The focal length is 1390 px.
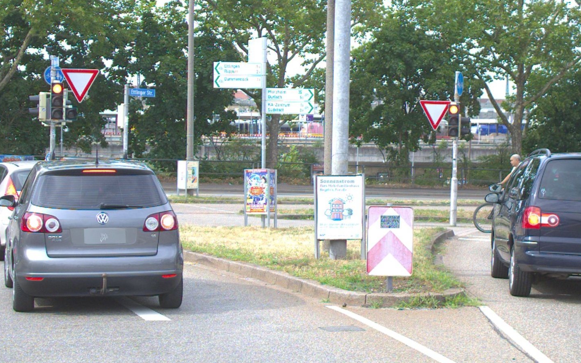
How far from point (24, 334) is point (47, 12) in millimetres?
37889

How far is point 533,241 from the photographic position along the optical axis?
15.8 m

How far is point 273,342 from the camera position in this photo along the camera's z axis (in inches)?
477

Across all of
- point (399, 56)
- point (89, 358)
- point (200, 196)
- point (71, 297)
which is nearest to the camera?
point (89, 358)

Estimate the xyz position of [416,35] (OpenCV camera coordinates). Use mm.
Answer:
(5337, -6126, 58682)

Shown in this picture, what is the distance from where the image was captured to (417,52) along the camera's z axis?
190 feet

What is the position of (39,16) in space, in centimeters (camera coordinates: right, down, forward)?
(-899, -586, 4959)

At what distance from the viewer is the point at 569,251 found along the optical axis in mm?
15516

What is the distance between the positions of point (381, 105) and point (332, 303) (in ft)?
145

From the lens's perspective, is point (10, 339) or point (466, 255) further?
point (466, 255)

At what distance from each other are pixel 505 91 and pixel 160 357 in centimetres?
5257

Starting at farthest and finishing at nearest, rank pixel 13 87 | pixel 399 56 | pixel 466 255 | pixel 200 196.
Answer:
pixel 399 56
pixel 13 87
pixel 200 196
pixel 466 255

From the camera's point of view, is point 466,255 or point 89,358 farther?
point 466,255

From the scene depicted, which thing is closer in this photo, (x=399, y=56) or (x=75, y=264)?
(x=75, y=264)

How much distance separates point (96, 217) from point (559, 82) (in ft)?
167

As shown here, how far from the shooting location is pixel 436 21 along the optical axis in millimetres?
58430

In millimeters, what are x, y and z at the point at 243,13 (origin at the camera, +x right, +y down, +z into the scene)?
(-1791, -6359, 52932)

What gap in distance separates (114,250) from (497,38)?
47585mm

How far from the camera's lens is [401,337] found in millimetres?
12607

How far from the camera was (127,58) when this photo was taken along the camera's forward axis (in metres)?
54.4

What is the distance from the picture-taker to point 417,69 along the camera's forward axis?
5813cm

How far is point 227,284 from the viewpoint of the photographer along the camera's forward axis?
17535 millimetres

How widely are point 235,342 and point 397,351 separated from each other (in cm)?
146
